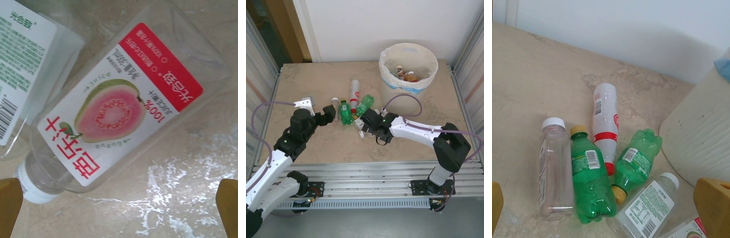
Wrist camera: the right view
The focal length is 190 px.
What's the remaining forward stroke to the crushed green bottle at (636, 161) (inches)? Answer: 8.1 inches
Looking at this frame, how far are the fingertips from the white bottle at (605, 124) (inches)? Answer: 11.5 inches
